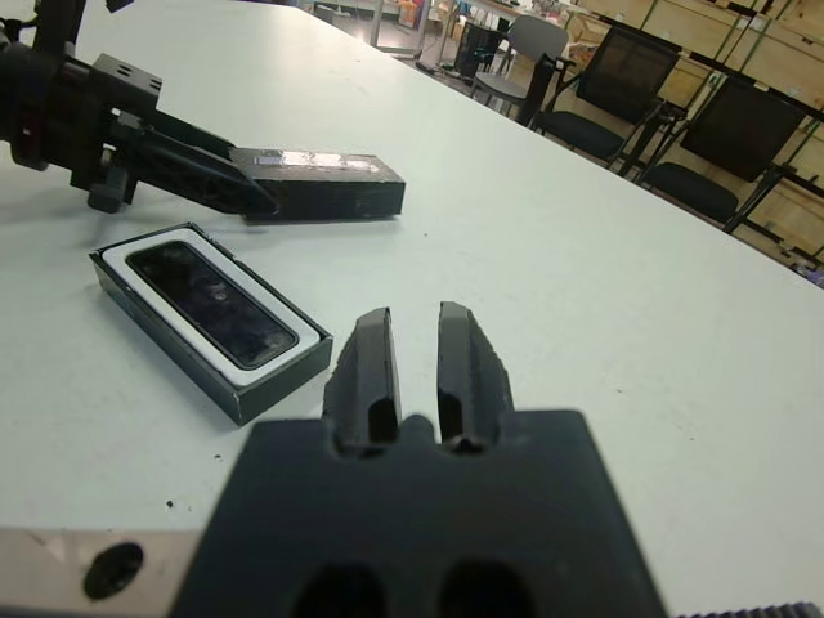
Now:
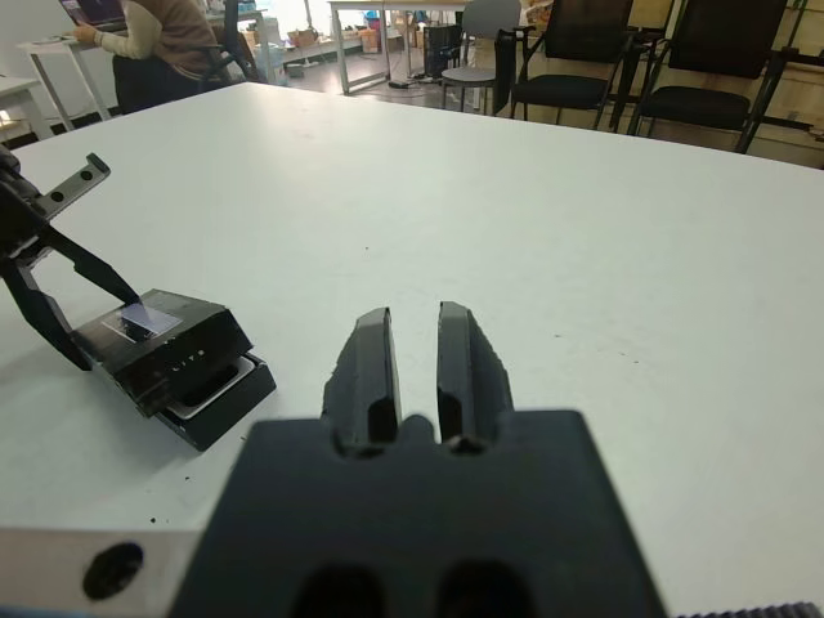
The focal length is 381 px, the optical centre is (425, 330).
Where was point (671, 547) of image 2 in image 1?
out of view
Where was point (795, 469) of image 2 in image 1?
out of view
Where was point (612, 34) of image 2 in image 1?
[641, 97]
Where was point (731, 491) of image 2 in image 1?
out of view
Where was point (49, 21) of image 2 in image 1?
out of view
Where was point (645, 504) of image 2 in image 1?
out of view
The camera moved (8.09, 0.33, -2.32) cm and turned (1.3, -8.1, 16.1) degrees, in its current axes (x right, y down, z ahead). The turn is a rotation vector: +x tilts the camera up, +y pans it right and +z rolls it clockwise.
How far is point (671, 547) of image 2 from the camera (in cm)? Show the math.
In image 1: out of view, so can't triangulate
Depth: about 13.9 cm
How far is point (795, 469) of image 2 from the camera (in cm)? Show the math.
In image 1: out of view, so can't triangulate
Depth: about 15.5 cm
